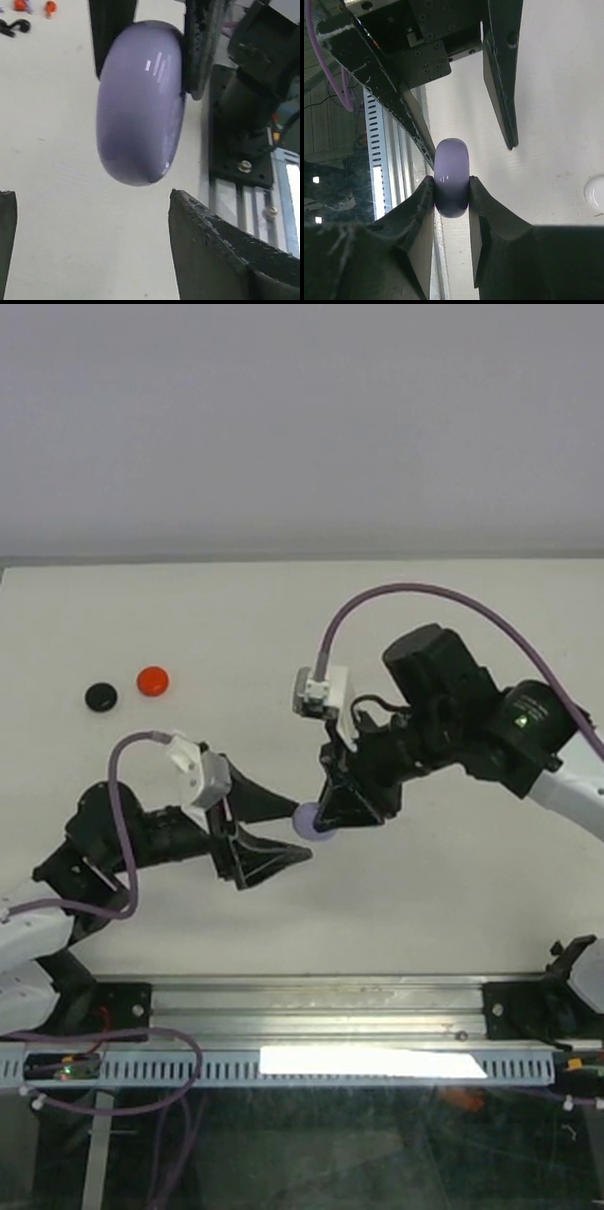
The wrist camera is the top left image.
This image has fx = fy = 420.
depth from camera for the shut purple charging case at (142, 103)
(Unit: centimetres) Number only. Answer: 10.5
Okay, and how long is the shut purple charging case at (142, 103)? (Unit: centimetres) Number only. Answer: 4.5
